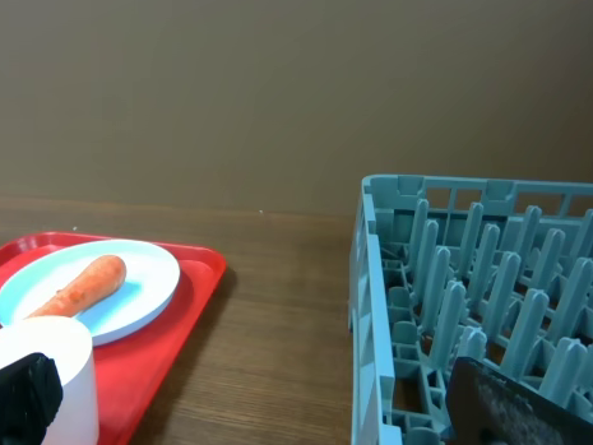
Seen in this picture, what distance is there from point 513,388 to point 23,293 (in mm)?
470

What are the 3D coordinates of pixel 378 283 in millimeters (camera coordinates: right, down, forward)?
(54, 42, 288)

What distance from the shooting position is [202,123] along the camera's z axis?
598 mm

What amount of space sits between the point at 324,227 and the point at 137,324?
0.309 m

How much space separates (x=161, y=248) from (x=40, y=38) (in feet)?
1.214

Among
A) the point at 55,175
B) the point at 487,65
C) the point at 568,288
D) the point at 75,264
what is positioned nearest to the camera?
the point at 568,288

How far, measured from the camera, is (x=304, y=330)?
0.394 meters

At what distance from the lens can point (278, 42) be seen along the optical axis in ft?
1.781

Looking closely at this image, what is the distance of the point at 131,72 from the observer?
1.883 ft

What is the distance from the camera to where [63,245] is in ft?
1.701

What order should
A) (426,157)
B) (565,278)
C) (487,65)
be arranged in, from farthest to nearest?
(426,157), (487,65), (565,278)

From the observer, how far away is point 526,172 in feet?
1.930

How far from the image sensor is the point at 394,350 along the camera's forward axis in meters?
0.353

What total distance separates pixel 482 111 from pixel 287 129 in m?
0.253

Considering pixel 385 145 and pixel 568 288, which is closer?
pixel 568 288

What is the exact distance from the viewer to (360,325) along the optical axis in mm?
318

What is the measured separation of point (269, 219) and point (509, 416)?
0.549 meters

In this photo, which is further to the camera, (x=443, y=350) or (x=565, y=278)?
(x=565, y=278)

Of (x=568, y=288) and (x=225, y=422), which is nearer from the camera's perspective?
(x=225, y=422)

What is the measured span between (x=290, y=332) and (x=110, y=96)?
1.469 ft

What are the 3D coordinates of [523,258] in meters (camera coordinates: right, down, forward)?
(0.227, 0.036, 0.443)

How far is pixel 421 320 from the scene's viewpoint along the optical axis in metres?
0.382

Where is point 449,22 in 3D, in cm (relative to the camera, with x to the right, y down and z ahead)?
(18.2, -24.0, 51.8)
